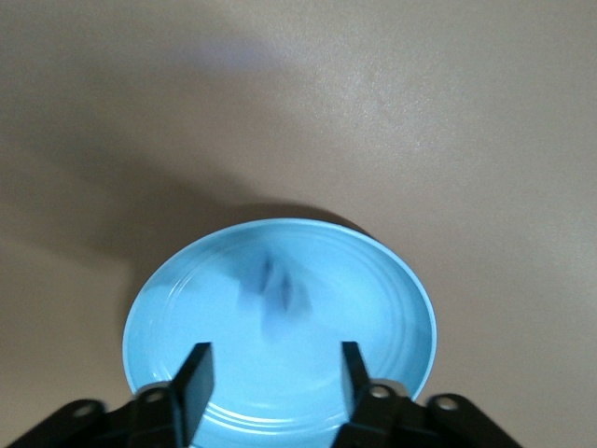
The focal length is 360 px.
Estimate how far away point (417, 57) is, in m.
0.188
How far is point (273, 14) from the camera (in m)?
0.175
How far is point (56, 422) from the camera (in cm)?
9.9
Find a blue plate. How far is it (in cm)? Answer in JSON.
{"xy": [274, 291], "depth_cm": 22.6}
